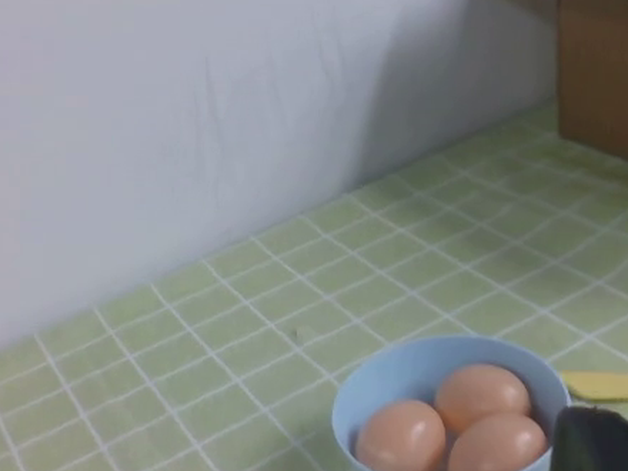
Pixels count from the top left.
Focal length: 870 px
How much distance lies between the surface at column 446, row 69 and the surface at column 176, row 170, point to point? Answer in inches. 11.1 inches
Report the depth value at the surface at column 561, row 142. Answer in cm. 81.5 centimeters
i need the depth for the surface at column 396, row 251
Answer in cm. 70.5 centimeters
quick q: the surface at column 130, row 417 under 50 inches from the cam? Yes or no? Yes
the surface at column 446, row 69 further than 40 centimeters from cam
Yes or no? Yes
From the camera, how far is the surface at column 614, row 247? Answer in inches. 25.3 inches
